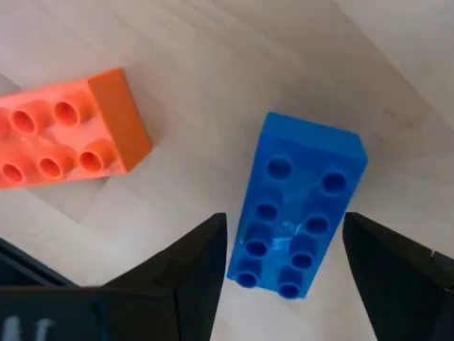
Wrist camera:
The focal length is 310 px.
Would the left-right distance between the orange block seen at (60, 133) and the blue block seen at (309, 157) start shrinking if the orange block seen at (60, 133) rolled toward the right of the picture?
Yes
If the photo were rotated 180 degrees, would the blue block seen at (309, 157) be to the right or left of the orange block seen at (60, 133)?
Left
